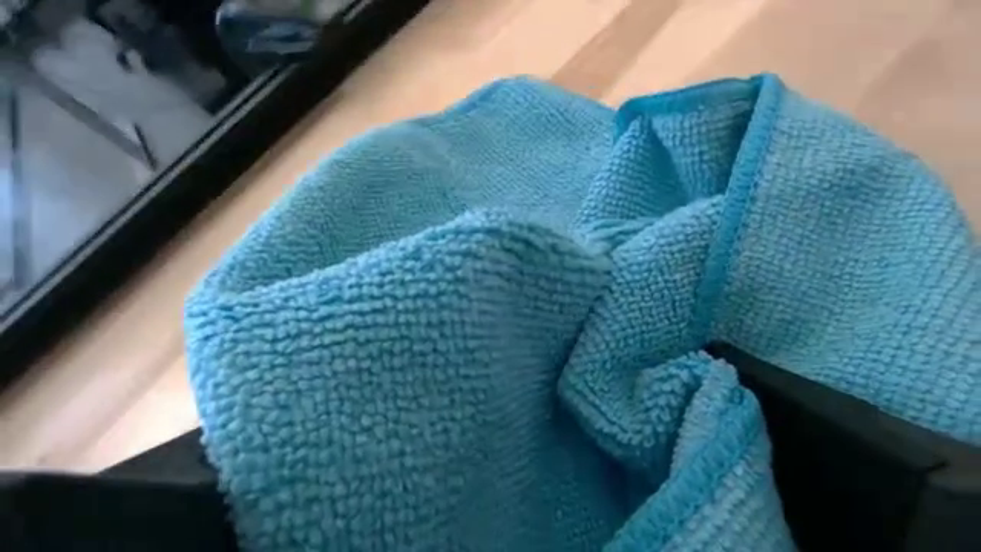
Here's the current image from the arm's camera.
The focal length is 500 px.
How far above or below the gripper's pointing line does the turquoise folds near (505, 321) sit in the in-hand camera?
up: 0.022 metres
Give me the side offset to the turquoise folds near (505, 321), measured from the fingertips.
left: 0.008 metres
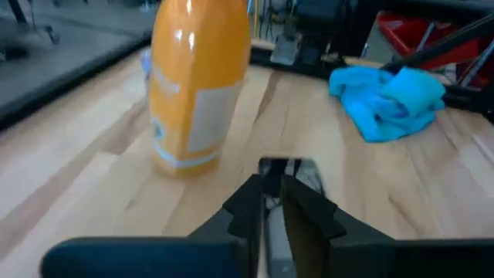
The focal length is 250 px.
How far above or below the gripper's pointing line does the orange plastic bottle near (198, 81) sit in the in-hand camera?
up: 0.032 metres
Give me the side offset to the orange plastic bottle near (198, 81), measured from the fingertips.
left: 0.052 metres
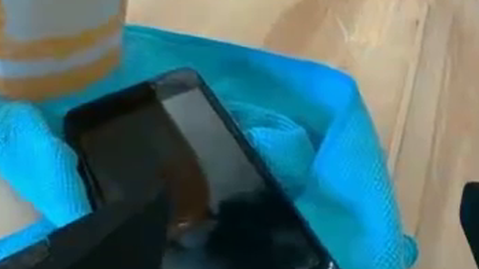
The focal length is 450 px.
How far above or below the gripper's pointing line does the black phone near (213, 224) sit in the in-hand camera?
down: 0.048 metres
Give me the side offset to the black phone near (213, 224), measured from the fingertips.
left: 0.037 metres
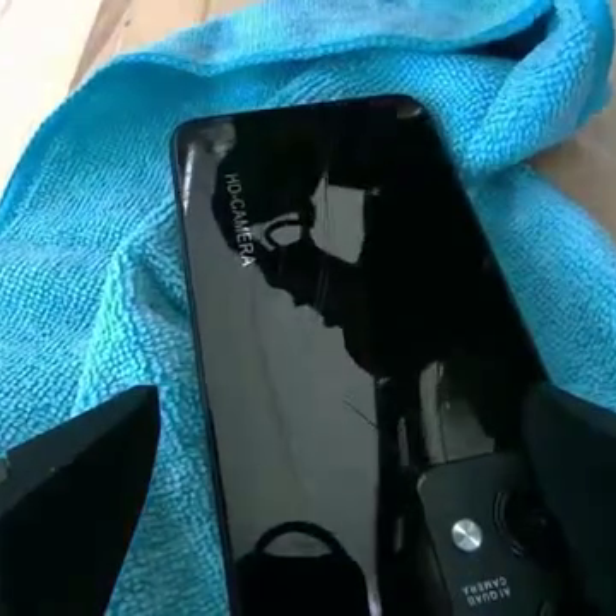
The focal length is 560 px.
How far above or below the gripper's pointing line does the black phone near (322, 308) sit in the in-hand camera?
up: 0.015 metres
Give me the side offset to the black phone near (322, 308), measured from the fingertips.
left: 0.004 metres
